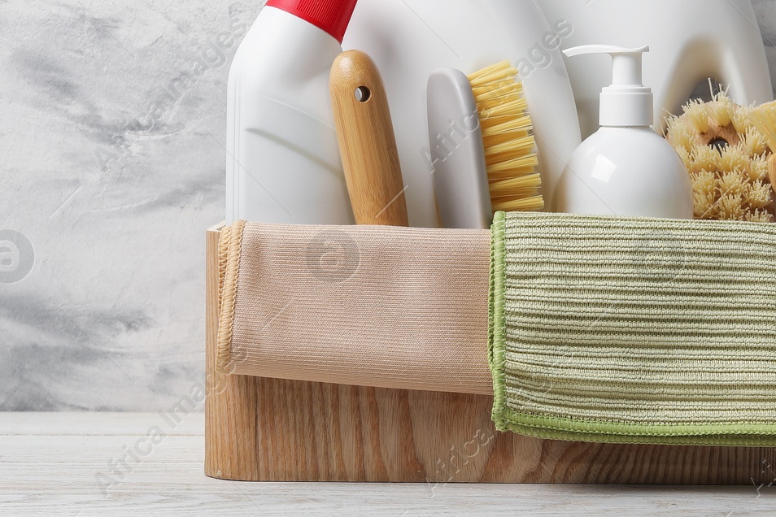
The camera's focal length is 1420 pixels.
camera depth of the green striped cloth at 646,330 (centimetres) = 79.0
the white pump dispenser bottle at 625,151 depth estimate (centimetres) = 82.7
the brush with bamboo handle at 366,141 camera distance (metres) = 0.815
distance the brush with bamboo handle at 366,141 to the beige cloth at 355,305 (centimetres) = 9.4
